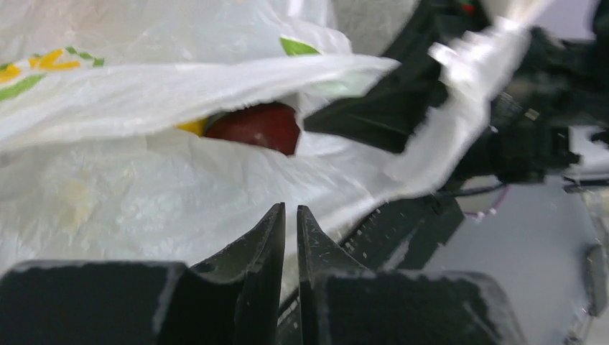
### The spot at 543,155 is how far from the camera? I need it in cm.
35

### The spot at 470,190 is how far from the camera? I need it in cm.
48

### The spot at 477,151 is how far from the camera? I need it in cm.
43

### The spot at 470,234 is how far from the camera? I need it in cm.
49

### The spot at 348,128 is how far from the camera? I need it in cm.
23

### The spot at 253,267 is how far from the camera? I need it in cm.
8

